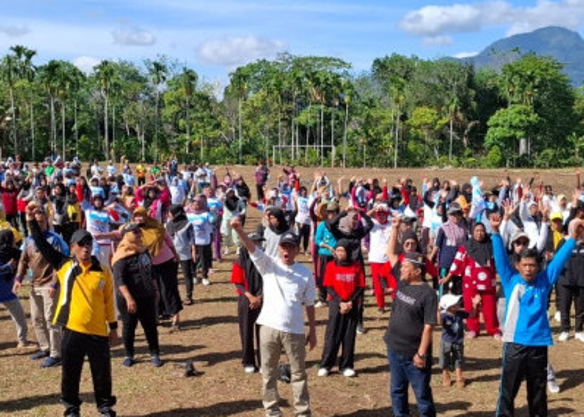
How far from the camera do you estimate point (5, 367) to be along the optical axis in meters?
8.15

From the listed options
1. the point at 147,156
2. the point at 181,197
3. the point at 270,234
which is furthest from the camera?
the point at 147,156

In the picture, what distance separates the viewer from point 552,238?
34.7ft

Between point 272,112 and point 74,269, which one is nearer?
point 74,269

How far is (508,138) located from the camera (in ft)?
196

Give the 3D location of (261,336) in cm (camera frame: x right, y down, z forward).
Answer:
(-29, 121, 644)

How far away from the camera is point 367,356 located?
29.8ft

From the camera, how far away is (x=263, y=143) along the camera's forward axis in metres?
61.6

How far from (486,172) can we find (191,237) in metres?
36.4

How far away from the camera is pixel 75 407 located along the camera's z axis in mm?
6473

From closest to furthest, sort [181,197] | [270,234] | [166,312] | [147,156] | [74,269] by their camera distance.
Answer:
[74,269]
[270,234]
[166,312]
[181,197]
[147,156]

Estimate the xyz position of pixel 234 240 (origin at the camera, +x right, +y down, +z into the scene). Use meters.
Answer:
(-1.42, 0.76, 16.37)

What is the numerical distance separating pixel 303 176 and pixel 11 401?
36722 mm

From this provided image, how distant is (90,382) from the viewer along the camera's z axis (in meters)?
7.85

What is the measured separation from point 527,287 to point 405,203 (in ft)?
28.8

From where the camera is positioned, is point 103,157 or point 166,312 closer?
point 166,312

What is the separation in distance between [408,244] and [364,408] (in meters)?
2.05

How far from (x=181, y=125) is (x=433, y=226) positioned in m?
53.2

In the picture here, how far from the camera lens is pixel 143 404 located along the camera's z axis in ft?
23.7

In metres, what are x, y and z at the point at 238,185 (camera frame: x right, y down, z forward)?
(-1.40, -0.59, 17.34)

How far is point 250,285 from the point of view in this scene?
7.66 m

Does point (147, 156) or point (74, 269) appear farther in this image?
point (147, 156)

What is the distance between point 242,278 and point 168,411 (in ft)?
5.32
